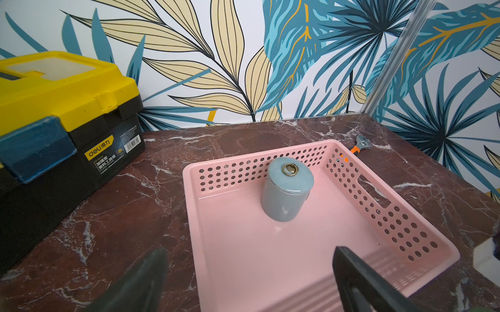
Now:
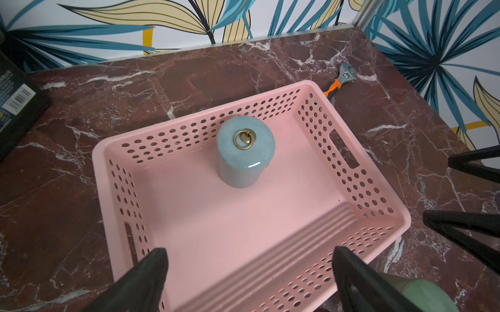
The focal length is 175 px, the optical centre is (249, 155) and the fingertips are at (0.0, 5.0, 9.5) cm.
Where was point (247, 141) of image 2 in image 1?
[292, 171]
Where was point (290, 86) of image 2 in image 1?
[319, 142]
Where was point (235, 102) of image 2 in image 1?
[278, 149]
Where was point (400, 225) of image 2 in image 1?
[447, 257]
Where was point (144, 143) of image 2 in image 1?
[213, 172]
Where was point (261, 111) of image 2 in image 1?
[297, 160]
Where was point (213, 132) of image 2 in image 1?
[259, 173]
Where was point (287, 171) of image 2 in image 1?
[323, 211]
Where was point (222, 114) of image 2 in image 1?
[269, 157]
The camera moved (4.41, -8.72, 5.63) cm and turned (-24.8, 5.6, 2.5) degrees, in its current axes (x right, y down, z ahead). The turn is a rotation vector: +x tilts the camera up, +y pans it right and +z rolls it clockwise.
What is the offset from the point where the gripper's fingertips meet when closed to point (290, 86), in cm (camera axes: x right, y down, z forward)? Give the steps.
Match in image 1: (319, 142)
Lens distortion: small, but non-square pixels can throw off triangulation
Estimated depth ≈ 29.7 cm
Right of the camera ≈ 7.0 cm
Down from the camera ≈ -10.8 cm
From the fingertips = (right, down, depth) - fingertips = (7.0, -10.8, 29.7) - (0.0, 5.0, 9.5) = (7.0, -15.8, 20.2) cm
Would the fingertips close on that exact spot? no
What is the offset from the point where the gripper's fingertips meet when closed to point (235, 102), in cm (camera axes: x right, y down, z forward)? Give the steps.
Match in image 1: (278, 149)
Lens distortion: small, but non-square pixels can throw off triangulation
Estimated depth ≈ 26.4 cm
Right of the camera ≈ -2.2 cm
Down from the camera ≈ -7.4 cm
From the fingertips = (right, down, depth) - fingertips = (-2.2, -7.4, 26.4) - (0.0, 5.0, 9.5) = (-2.2, -12.4, 16.9) cm
Would the fingertips close on that exact spot? no
